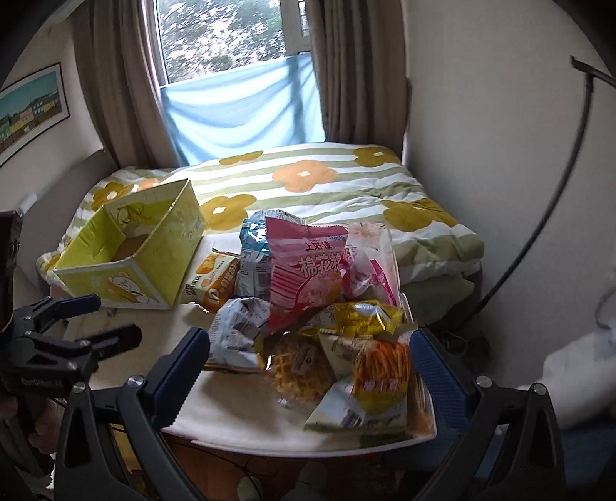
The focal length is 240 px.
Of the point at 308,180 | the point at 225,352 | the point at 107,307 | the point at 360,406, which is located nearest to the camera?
the point at 360,406

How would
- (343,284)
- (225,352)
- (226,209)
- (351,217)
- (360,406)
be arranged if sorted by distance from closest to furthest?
(360,406) < (225,352) < (343,284) < (351,217) < (226,209)

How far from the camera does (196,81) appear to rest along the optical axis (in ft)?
3.532

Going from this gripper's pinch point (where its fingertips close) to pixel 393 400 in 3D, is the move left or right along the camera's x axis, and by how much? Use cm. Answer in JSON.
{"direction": "right", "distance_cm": 8.2}

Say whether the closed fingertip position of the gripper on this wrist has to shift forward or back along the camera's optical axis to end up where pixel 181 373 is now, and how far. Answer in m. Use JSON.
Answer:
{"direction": "back", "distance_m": 0.050}

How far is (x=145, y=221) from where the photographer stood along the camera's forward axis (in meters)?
0.492

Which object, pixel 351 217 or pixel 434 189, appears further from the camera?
pixel 434 189

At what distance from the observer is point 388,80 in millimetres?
1003

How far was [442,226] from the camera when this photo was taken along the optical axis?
594 millimetres

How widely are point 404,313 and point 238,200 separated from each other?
81.4cm

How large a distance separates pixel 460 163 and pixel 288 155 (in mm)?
835

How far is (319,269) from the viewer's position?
26.0cm

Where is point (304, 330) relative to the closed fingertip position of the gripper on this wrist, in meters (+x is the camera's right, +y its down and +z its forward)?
(-0.005, 0.043, 0.134)

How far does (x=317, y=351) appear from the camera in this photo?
0.270 metres

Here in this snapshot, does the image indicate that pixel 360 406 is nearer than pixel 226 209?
Yes

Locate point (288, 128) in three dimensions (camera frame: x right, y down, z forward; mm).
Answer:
(-135, -911, 1424)

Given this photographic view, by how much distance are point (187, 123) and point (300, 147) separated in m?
0.865

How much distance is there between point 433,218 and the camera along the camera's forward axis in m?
0.631

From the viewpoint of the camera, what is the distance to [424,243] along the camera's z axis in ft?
1.923

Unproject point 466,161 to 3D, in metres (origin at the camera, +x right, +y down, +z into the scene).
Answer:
(0.614, -0.389, 0.706)

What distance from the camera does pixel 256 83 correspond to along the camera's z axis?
3.834 feet

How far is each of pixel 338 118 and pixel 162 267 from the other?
1.319 m

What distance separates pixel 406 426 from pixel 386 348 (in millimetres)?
102

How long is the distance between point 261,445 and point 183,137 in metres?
1.796

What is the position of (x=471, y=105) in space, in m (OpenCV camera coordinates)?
(0.593, -0.568, 0.554)

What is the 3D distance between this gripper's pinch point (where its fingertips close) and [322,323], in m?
0.142

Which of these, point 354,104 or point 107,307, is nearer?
point 107,307
